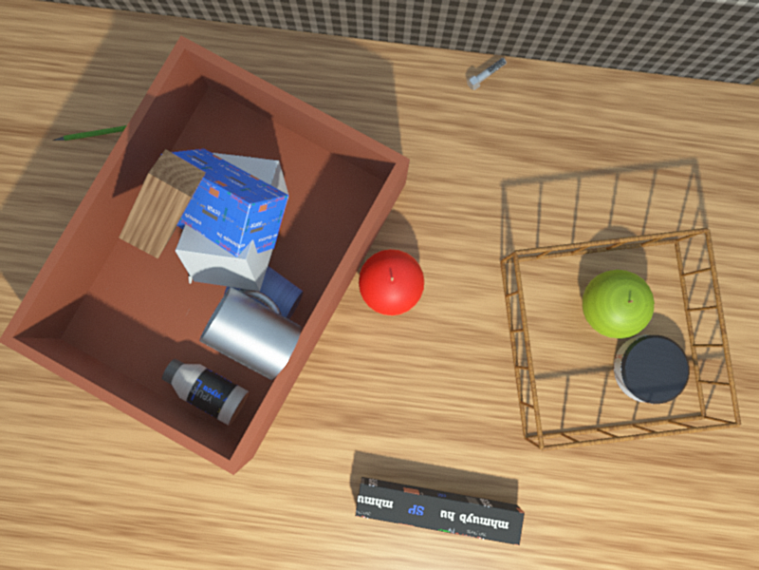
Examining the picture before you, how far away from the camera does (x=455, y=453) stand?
2.882ft

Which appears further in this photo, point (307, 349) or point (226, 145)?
point (226, 145)

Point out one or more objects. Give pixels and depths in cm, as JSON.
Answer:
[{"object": "bottle", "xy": [206, 389], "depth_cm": 83.5}, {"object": "mug", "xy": [251, 332], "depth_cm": 74.2}]

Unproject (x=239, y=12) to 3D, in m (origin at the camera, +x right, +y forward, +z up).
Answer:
(-0.264, 1.313, 0.512)

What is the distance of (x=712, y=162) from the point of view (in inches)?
35.91

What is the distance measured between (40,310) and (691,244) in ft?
2.63

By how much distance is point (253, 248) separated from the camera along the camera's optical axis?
2.524ft

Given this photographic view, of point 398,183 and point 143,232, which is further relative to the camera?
point 398,183

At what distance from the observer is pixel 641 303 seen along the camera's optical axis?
0.82 metres

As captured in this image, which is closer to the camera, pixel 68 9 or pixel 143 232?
pixel 143 232

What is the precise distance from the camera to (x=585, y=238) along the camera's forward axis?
0.90m

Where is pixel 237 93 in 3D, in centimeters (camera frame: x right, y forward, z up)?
(-17.7, 87.1, 23.9)

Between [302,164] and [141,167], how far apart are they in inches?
7.81

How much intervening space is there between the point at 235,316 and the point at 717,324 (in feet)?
1.99

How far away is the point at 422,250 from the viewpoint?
0.90 m

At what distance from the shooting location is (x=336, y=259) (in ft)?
2.94

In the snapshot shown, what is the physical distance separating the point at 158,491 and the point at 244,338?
27.5cm

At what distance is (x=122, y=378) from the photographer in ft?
2.82
